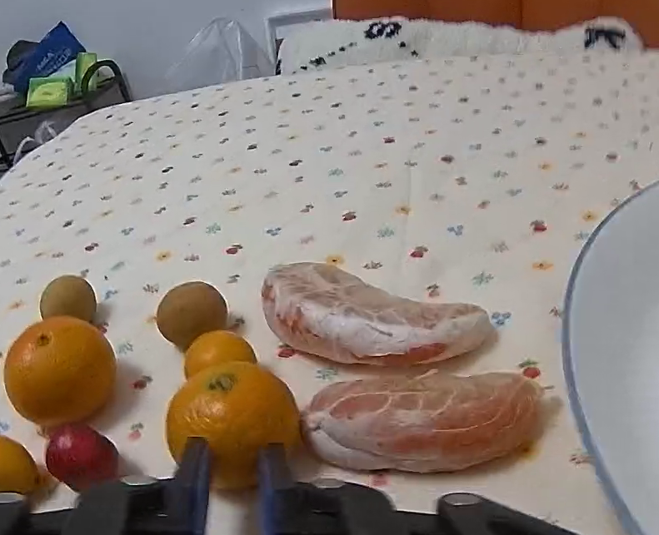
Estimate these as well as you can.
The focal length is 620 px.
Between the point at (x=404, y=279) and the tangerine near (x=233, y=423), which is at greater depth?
point at (x=404, y=279)
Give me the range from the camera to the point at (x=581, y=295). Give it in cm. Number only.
17.1
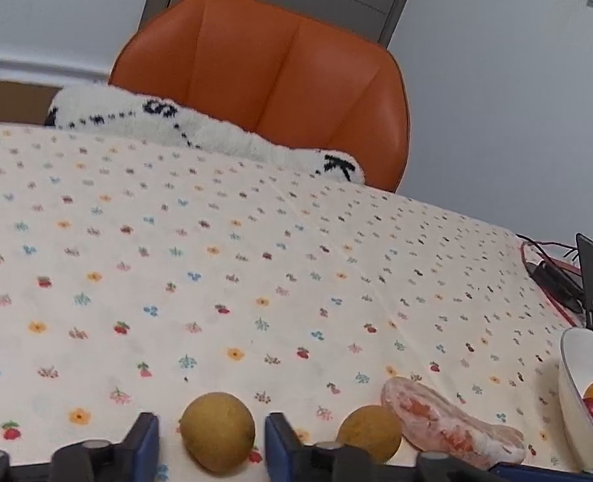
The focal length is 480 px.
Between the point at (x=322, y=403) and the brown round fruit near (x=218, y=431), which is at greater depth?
point at (x=322, y=403)
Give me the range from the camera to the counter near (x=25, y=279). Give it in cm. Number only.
20.1
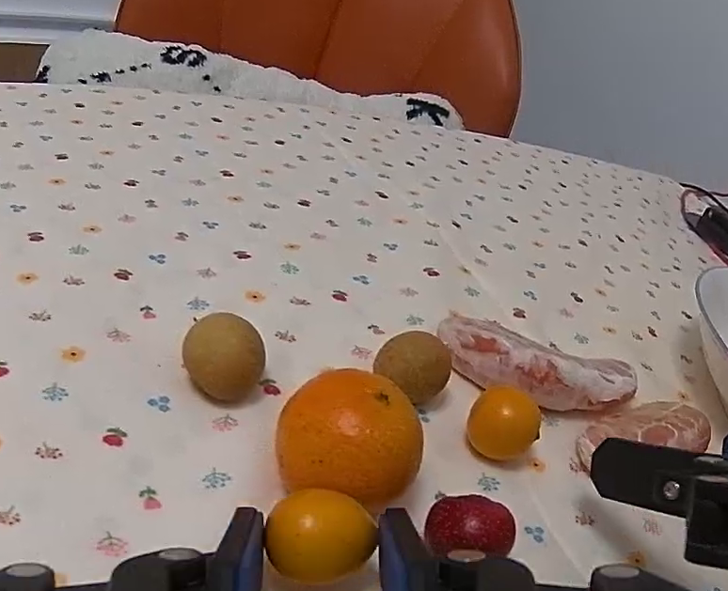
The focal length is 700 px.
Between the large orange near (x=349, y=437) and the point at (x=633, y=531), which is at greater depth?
point at (x=633, y=531)
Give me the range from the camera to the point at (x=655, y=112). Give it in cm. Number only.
131.5
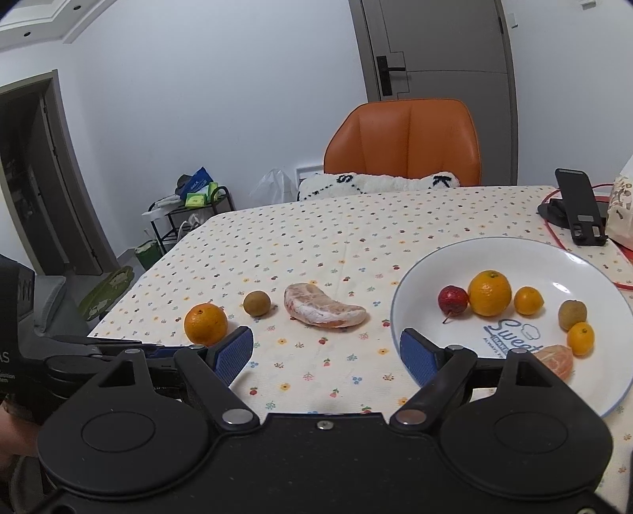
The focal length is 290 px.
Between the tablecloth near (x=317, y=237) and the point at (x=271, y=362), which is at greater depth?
tablecloth near (x=317, y=237)
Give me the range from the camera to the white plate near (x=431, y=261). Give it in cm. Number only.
25.4
